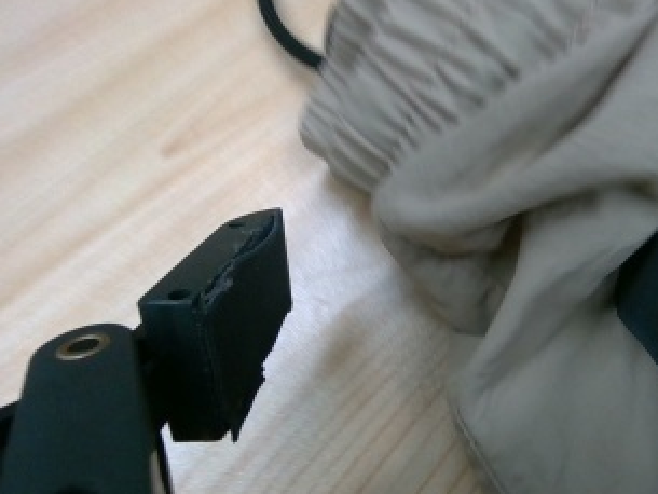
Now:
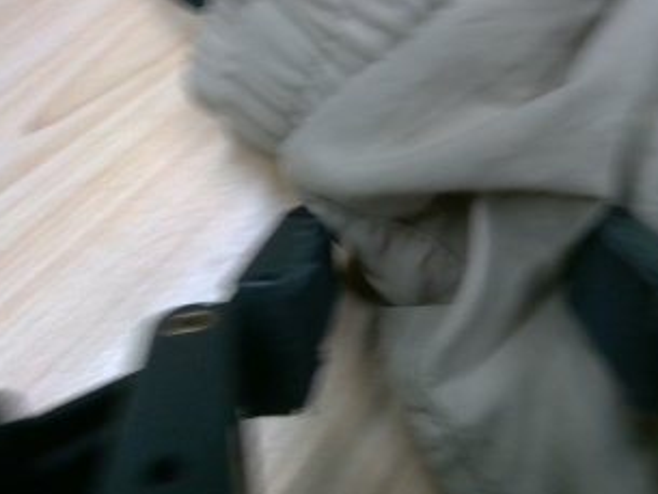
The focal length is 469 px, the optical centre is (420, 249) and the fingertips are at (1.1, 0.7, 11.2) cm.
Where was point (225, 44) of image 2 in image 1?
[336, 102]
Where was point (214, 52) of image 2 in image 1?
[326, 107]
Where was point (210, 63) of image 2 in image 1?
[322, 116]
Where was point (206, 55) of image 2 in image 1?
[318, 107]
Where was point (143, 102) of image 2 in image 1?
[260, 135]
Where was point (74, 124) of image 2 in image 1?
[203, 151]
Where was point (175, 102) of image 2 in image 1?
[287, 137]
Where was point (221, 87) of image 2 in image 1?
[330, 136]
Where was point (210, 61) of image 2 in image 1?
[322, 114]
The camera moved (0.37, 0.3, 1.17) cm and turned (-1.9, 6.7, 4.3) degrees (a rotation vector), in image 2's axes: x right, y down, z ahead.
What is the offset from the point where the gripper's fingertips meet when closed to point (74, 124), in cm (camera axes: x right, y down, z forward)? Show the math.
Match in image 1: (203, 151)
Lens distortion: small
Without the rotation = (203, 151) rotated by (1.9, -6.7, -4.3) degrees = (122, 148)
Parallax in x = 122 − 74 = 48 px
Pixels from centre = 122 − 420 = -298 px
Depth = (focal length × move right − pixels from centre × move ahead) / parallax = (469 × 0.37 − (-298) × 1.17) / 48 = (173.53 − (-348.66)) / 48 = 522.19 / 48 = 10.9 cm
Right of the camera ≈ -8.2 cm
Down from the camera ≈ -3.0 cm
From the fingertips = (right, down, depth) − fingertips = (-8.2, -3.0, 10.9) − (1.1, 0.7, 11.2) = (-9.3, -3.7, -0.3) cm
If I closed now, would that point be between the fingertips? no
